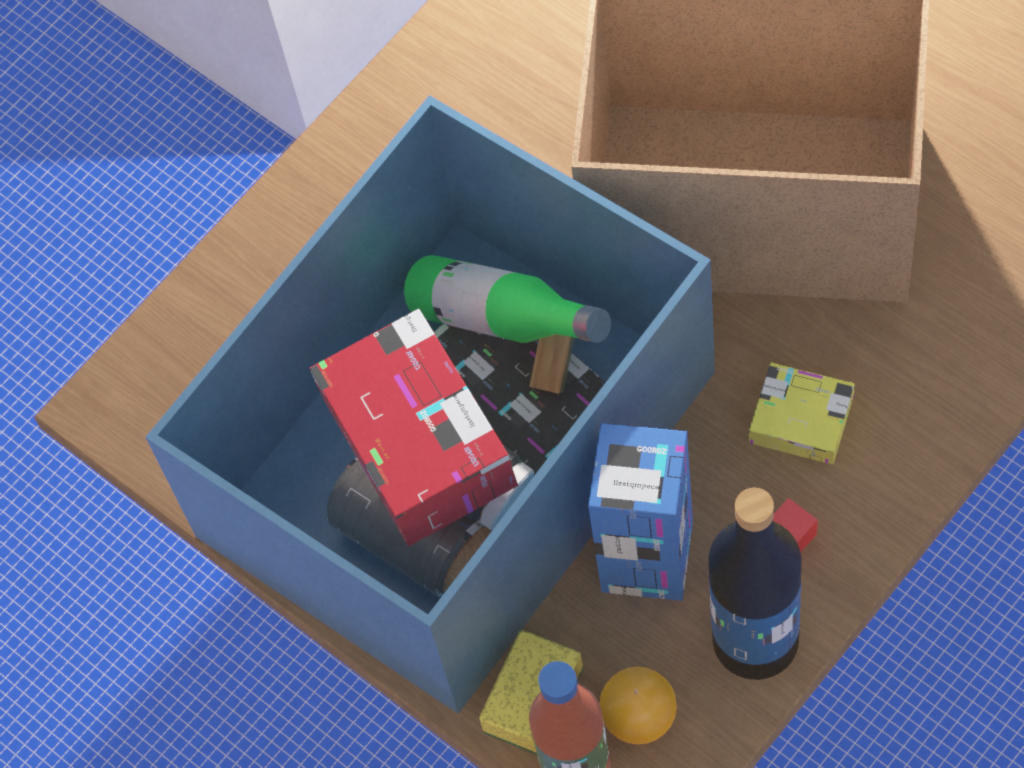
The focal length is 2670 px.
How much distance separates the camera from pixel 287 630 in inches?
127.03

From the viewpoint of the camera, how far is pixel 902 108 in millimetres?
2538

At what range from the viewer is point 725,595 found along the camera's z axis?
217.2 cm

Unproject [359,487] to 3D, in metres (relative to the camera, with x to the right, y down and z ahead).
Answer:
(-0.134, 0.091, 2.350)

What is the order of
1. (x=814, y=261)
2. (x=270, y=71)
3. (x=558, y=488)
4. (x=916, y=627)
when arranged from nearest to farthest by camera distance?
(x=558, y=488), (x=814, y=261), (x=916, y=627), (x=270, y=71)

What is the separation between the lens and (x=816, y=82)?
8.245 ft

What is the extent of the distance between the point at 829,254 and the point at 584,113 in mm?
261

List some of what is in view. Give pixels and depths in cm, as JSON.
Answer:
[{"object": "bottle", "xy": [498, 302], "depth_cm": 237.1}]

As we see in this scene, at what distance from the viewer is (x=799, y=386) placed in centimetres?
241.7

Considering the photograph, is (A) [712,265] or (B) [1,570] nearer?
(A) [712,265]

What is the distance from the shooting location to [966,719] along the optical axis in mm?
3106

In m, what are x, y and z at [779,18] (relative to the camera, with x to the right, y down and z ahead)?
(0.243, -0.332, 2.422)

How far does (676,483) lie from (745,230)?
0.966 feet

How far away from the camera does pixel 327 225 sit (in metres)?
2.311

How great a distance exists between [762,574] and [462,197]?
0.535m

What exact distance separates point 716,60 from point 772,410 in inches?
13.44

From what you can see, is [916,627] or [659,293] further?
[916,627]

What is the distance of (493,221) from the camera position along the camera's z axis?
8.152 ft
